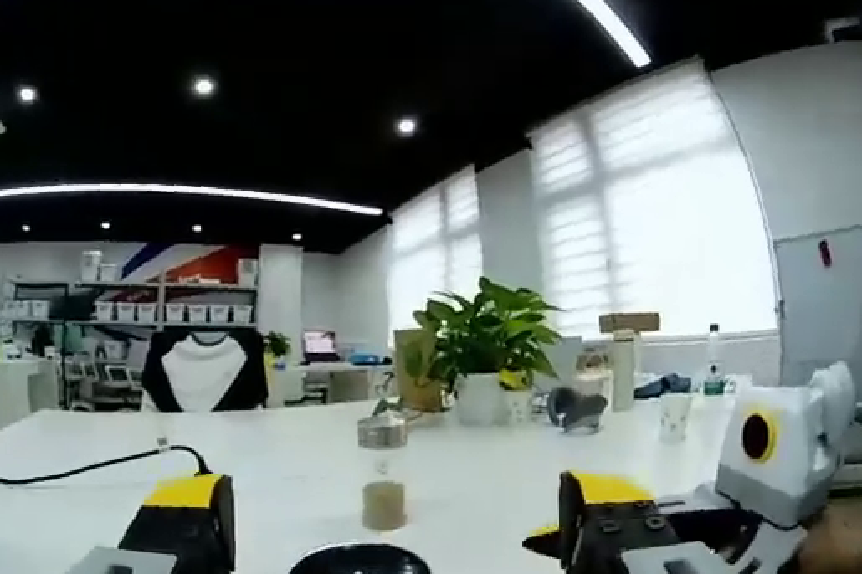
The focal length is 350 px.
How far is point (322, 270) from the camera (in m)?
5.472
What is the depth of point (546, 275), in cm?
246.9
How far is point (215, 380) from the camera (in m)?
1.033
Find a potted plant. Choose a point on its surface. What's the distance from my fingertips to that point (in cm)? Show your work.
Where the fingertips would meet: pixel (392, 458), depth ≈ 12.4 cm
Potted plant: pixel (506, 338), depth ≈ 79.4 cm
Forward = object depth - fingertip depth = 79.4 - 12.4 = 67.0 cm
Right of the fingertips ≈ 25.1 cm
Down from the fingertips ≈ -1.3 cm
Total distance = √(forward² + right² + down²) = √(67.0² + 25.1² + (-1.3)²) = 71.6 cm
